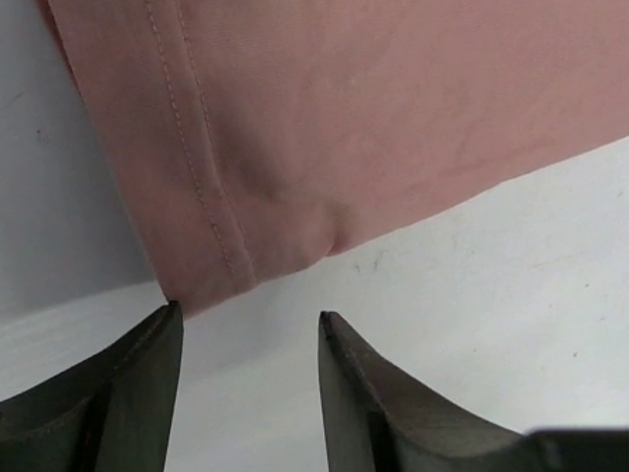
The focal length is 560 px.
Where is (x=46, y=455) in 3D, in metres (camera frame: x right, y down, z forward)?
(-0.030, 0.025, 0.059)

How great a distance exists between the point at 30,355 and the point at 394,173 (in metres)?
0.124

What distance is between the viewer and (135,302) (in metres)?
0.161

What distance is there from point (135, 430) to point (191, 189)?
0.069 meters

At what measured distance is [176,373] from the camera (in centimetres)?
13.5

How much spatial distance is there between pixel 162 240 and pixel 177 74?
0.142ft

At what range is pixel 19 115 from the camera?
0.123 metres

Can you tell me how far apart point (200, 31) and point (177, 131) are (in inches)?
0.96

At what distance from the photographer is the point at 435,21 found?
16.2 cm

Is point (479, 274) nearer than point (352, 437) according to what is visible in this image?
No

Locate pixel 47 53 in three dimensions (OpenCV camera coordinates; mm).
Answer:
(-59, -41, 120)

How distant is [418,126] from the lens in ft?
0.583

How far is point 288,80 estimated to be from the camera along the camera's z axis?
5.86 inches

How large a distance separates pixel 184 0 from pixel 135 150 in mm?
37

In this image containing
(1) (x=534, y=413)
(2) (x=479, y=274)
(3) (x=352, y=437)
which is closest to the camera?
(3) (x=352, y=437)

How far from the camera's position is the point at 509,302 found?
251mm

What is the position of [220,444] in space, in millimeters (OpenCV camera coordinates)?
(-37, 81, 210)

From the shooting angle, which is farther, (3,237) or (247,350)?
(247,350)

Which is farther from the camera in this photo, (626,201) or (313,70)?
(626,201)

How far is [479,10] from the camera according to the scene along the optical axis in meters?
0.167

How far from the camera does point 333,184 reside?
171 mm

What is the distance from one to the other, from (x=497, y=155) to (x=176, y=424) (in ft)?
0.489

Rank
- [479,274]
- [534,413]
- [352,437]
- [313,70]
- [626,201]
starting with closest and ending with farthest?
[352,437], [313,70], [479,274], [626,201], [534,413]
